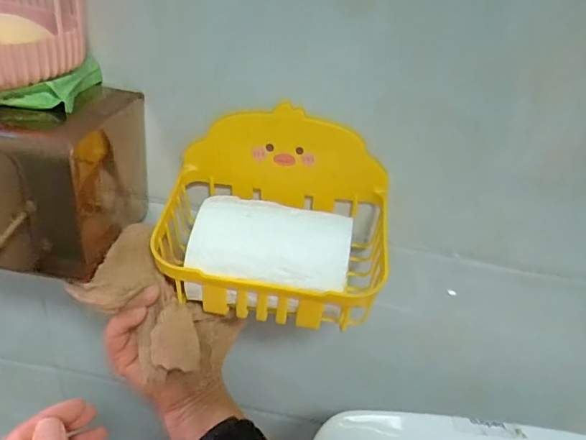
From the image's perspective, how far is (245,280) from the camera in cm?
35.7

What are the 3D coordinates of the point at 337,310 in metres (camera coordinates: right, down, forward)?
(0.035, 0.071, 0.374)

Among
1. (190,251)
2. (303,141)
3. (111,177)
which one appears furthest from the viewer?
(111,177)

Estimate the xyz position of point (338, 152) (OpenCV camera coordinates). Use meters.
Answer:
(0.038, -0.056, 0.397)

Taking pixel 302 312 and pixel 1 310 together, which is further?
pixel 1 310

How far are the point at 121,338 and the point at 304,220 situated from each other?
184 millimetres

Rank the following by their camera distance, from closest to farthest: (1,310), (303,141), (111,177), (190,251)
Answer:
(190,251) → (303,141) → (111,177) → (1,310)

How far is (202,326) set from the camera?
0.398m

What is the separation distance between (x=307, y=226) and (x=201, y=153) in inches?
4.82

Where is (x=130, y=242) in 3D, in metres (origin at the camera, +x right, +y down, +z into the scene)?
(-0.134, 0.019, 0.389)

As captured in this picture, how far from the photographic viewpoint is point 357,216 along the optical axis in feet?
1.462

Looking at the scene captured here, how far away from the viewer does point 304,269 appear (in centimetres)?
35.2

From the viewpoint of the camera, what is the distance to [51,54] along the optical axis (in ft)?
1.050

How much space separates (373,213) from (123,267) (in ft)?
0.723

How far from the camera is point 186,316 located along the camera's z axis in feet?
1.245

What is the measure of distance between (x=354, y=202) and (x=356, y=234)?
0.041 metres

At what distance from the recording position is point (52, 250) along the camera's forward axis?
359 mm

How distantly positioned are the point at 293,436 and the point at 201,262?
1.266 feet

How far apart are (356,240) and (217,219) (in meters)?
0.150

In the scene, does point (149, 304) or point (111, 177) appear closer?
point (149, 304)

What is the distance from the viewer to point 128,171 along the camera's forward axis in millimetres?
442

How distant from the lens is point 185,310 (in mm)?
381

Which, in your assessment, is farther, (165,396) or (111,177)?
(111,177)
